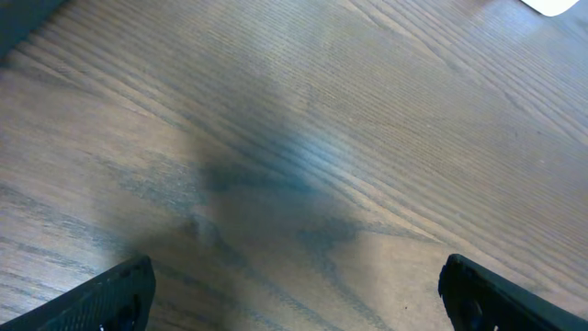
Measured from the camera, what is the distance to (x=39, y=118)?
15.8cm

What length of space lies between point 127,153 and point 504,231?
29.1 cm

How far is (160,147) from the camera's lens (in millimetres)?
175

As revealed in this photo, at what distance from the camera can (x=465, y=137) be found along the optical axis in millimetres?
269

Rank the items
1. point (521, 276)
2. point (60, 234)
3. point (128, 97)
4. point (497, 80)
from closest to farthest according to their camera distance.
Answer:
point (60, 234), point (128, 97), point (521, 276), point (497, 80)

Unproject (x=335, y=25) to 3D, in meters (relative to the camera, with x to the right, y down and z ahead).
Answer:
(0.034, -0.122, 0.257)

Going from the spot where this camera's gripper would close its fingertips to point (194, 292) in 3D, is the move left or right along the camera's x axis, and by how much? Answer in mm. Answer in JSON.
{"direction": "left", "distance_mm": 53}

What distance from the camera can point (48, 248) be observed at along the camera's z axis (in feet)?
0.465

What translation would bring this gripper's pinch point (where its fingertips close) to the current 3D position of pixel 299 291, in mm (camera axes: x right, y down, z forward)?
(3, 40, 81)

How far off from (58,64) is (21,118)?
0.121 ft

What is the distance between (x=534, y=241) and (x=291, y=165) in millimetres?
229

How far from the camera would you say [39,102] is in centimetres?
16.0

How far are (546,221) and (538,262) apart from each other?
4.4cm

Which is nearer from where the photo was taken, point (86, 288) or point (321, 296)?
point (86, 288)

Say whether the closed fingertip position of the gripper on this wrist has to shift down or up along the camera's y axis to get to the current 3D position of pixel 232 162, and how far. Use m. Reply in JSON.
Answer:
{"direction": "up", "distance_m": 0.036}

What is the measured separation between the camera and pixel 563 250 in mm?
267

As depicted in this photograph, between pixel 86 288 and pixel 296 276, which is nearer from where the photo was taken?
pixel 86 288

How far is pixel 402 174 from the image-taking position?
231mm

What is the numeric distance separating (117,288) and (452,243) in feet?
0.738

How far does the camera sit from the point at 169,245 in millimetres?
160

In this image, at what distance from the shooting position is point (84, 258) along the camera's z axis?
145 mm

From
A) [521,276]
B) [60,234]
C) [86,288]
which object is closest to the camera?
[86,288]

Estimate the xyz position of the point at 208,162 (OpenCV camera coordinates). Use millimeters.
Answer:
(-54, -2, 182)

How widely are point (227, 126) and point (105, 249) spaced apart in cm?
9.6

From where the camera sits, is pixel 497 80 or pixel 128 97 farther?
pixel 497 80

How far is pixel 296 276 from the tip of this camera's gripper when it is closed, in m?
0.089

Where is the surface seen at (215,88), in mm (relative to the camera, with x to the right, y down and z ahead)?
(-54, -52, 199)
